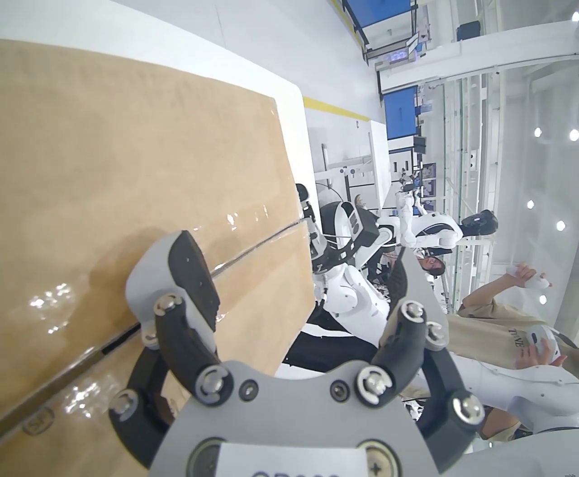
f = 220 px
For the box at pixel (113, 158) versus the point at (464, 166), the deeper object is the point at (464, 166).
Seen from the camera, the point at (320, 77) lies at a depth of 2.39 metres.
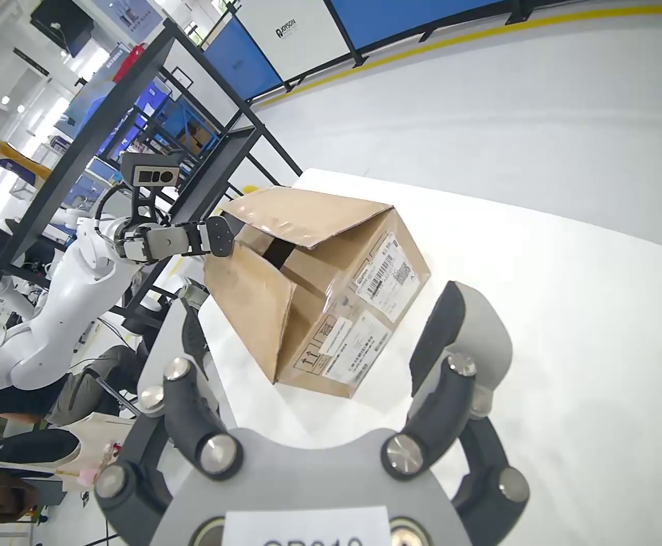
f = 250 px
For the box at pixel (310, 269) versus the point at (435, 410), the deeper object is the box at pixel (310, 269).
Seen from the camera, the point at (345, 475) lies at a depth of 0.05 metres.
